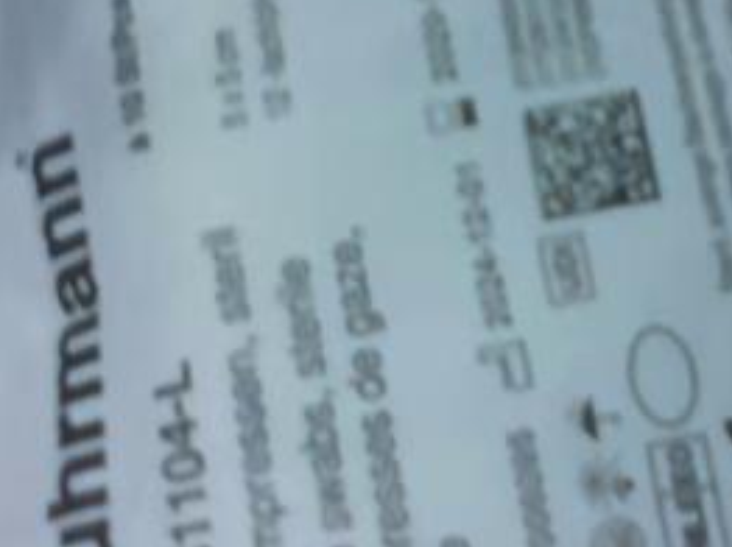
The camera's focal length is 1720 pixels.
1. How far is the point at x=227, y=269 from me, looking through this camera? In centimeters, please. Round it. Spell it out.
Thirteen centimetres.
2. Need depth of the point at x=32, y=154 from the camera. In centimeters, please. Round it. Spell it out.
Fourteen centimetres.
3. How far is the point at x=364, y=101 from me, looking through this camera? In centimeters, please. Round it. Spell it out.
Thirteen centimetres.
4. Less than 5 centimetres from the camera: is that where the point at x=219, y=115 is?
No.
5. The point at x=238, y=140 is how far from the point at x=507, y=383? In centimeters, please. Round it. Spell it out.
Three centimetres.
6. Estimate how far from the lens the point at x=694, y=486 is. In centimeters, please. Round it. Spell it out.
Thirteen centimetres.
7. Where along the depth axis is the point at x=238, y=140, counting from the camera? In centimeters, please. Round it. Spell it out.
Thirteen centimetres.
